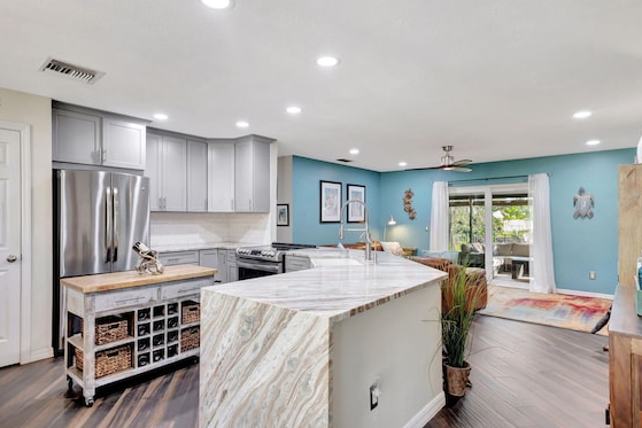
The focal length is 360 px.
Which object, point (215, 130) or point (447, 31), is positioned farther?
point (215, 130)

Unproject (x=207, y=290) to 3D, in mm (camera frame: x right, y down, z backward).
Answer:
(-576, 389, -1835)

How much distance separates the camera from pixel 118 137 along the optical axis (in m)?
3.83

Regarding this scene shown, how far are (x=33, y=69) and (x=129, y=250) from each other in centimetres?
175

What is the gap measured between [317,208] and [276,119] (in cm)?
307

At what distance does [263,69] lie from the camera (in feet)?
8.60

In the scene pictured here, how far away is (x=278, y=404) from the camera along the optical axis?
4.98 feet

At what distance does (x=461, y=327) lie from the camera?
8.23ft

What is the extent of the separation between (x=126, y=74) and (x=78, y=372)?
2.19m

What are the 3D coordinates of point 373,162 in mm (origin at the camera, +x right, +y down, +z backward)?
(1011, -996, -7019)

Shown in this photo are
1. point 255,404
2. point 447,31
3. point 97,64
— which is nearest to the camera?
point 255,404

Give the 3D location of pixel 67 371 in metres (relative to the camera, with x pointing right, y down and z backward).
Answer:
(-1.85, 1.15, -2.63)

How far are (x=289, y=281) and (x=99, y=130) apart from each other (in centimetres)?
291

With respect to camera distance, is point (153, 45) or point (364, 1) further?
point (153, 45)

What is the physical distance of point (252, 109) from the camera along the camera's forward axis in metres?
3.62

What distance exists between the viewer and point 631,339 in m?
1.55

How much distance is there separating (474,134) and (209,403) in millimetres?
4256

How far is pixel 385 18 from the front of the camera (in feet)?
6.37

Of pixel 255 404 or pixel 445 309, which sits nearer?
pixel 255 404

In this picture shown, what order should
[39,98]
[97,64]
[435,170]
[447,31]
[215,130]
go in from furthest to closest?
[435,170]
[215,130]
[39,98]
[97,64]
[447,31]

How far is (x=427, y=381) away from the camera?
2343mm

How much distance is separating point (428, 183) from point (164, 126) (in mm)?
5465

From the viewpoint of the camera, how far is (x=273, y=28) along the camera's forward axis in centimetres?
204
